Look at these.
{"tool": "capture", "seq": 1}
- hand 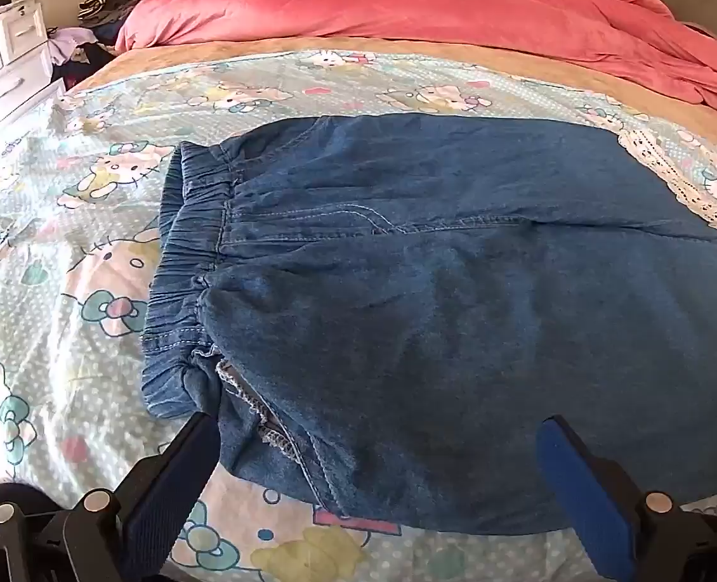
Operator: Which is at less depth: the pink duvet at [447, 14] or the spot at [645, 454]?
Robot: the spot at [645, 454]
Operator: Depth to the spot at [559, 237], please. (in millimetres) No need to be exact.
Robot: ~234mm
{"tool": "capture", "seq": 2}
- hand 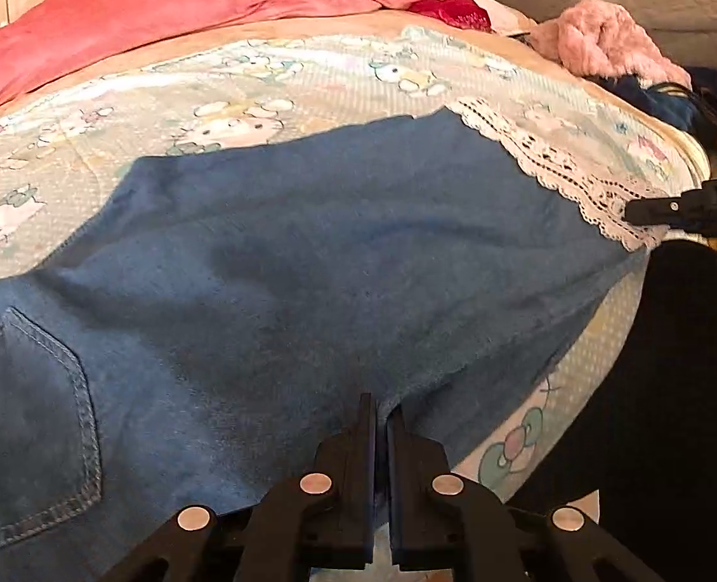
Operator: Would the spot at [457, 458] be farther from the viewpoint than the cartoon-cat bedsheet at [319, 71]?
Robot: no
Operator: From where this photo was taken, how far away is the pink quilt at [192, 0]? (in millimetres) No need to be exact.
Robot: ~568mm
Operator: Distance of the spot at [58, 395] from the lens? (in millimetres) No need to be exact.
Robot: ~115mm
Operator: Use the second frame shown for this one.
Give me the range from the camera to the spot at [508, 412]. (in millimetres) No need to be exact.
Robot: ~155mm
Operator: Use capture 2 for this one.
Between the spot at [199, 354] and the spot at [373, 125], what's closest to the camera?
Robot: the spot at [199, 354]
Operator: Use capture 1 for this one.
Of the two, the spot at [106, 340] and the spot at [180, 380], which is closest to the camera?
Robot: the spot at [180, 380]
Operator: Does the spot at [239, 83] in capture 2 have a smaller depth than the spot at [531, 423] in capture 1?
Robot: no
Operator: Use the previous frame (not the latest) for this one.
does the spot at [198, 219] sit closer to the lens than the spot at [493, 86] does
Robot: yes
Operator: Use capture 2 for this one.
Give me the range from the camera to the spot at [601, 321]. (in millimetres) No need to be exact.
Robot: ~200mm
